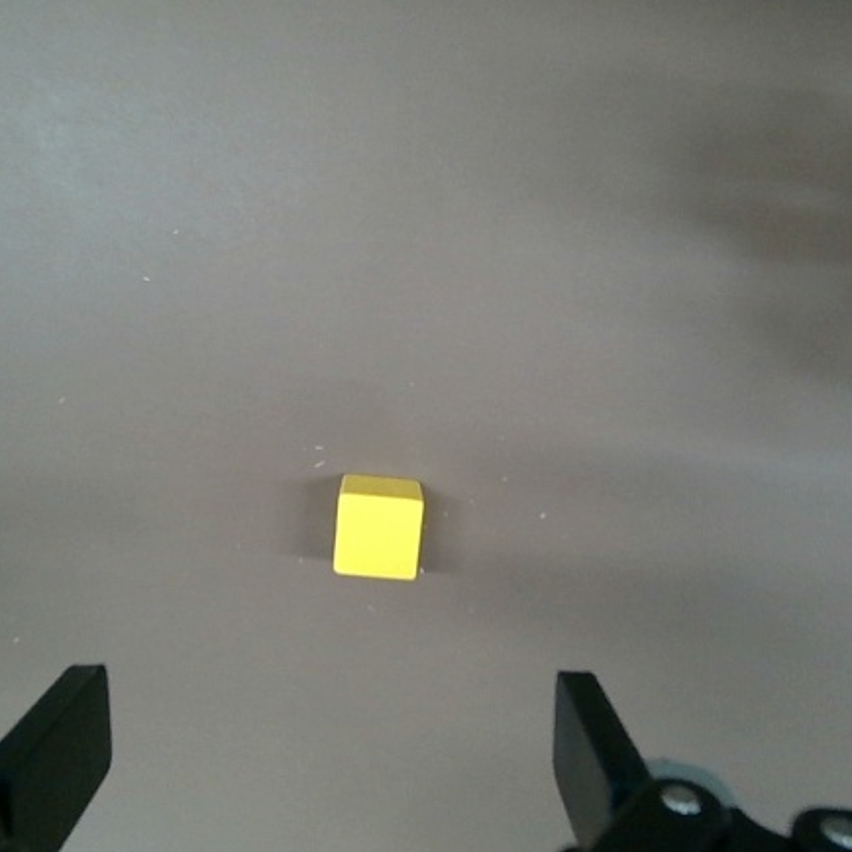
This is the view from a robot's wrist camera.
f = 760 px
Input: What's the camera depth reading for the block in centimetres? No need to be exact.
Output: 45 centimetres.
